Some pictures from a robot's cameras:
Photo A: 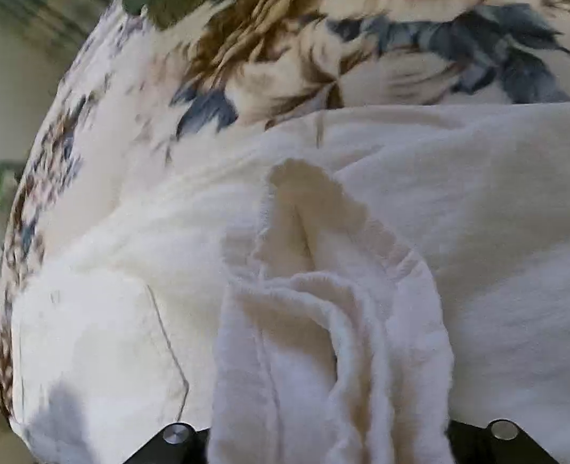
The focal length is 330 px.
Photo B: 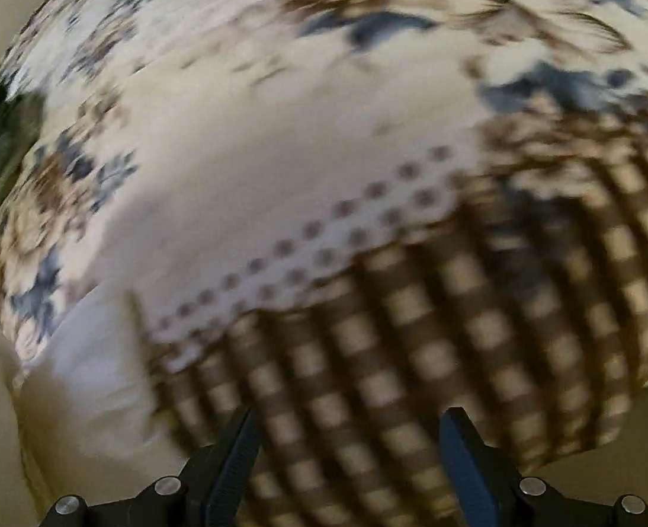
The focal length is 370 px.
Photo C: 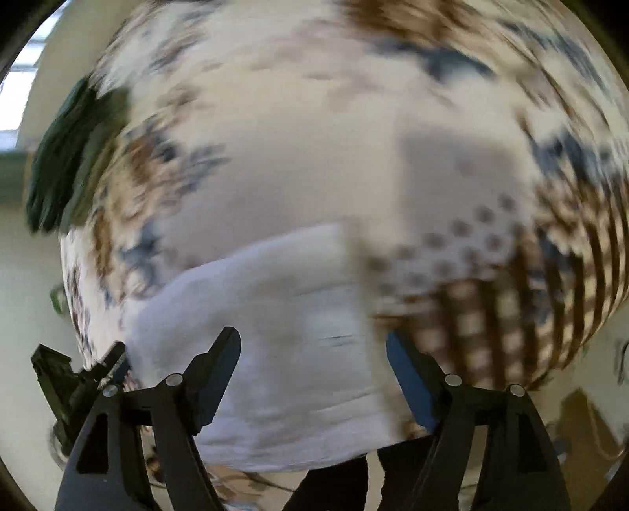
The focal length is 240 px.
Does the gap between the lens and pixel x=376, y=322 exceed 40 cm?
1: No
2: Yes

1

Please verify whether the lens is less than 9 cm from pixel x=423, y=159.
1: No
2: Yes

1

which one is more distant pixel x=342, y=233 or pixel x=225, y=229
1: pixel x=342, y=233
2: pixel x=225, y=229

2

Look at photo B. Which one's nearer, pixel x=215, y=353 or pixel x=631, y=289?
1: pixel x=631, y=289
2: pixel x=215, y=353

1

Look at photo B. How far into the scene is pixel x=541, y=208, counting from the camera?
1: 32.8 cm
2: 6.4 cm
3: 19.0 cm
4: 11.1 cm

3

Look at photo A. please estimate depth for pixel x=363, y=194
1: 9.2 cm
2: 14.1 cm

2

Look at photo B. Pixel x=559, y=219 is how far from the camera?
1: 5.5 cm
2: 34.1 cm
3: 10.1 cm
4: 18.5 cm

4

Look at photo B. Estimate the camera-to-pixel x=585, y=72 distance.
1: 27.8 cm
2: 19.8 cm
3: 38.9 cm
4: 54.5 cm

2

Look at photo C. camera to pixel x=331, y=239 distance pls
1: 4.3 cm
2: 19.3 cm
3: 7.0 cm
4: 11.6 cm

2

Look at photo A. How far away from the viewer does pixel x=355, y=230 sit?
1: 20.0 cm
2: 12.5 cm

2

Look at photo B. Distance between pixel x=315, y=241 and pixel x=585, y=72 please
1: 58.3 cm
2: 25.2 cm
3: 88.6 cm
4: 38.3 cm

2

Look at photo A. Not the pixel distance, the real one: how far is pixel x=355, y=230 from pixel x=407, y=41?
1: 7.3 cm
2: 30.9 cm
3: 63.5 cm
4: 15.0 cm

4

